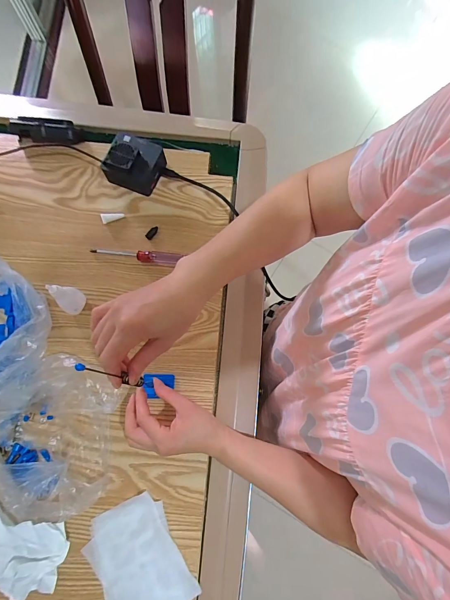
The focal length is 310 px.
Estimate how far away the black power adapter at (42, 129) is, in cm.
49.1
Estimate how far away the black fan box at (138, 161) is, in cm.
48.1
